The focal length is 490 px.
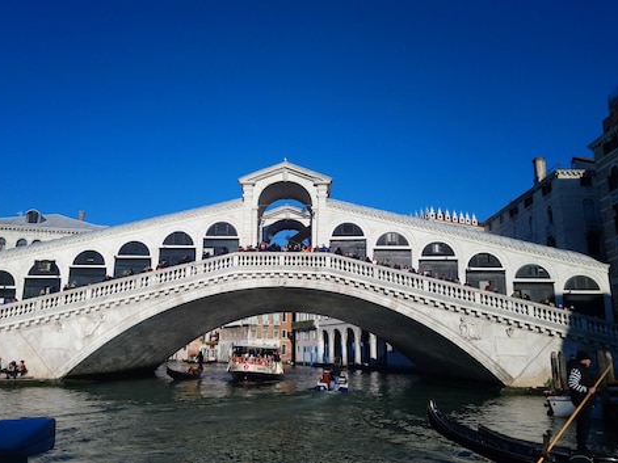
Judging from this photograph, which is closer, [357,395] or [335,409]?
[335,409]

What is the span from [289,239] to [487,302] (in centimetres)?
2036

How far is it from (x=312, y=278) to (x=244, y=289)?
289 cm

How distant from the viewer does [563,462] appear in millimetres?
7040

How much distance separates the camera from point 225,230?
27177 mm

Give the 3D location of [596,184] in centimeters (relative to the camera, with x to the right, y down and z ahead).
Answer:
(1790, -295, 3152)

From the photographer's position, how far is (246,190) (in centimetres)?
2736

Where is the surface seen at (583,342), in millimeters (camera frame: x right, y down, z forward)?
(10468, 4264, 19300)

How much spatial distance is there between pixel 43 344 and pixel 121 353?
13.1 ft

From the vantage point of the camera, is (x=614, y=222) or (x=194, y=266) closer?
(x=194, y=266)

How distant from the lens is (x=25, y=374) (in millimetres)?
19749

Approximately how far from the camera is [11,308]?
20094 millimetres

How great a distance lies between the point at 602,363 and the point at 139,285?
54.9 feet

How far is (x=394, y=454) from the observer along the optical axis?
31.9ft

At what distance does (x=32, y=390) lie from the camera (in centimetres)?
1858

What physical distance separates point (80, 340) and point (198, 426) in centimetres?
1002

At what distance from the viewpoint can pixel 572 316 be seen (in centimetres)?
1960

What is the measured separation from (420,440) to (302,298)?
12343 mm

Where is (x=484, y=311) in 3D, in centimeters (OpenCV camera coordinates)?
(688, 314, 1965)

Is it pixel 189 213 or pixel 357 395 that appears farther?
pixel 189 213

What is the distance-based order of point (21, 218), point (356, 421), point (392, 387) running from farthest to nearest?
1. point (21, 218)
2. point (392, 387)
3. point (356, 421)

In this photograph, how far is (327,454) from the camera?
9707 millimetres

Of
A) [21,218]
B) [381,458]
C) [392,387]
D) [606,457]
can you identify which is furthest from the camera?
[21,218]
